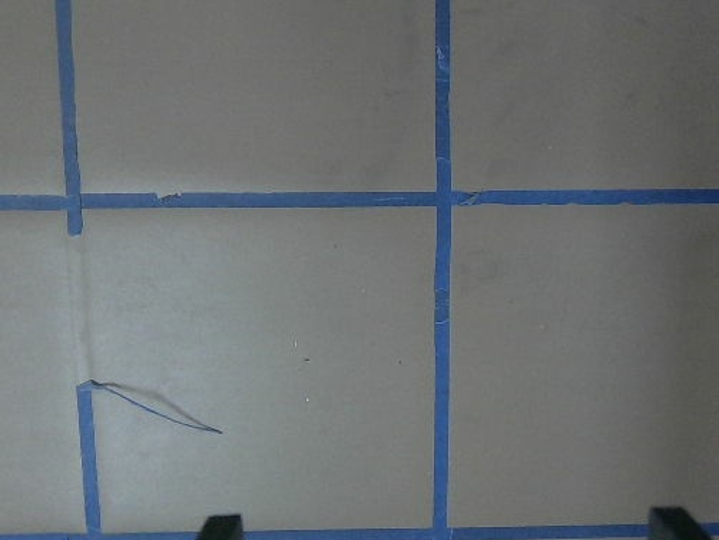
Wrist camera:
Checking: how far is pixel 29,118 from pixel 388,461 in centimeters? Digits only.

33.4

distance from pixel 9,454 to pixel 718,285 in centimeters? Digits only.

50.7

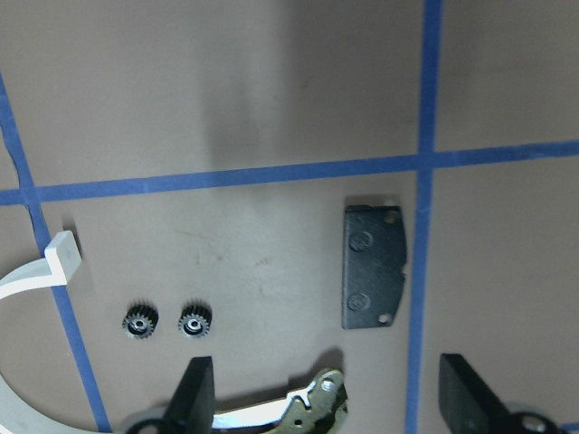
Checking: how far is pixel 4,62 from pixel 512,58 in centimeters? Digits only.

28.1

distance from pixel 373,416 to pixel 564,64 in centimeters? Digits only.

27.7

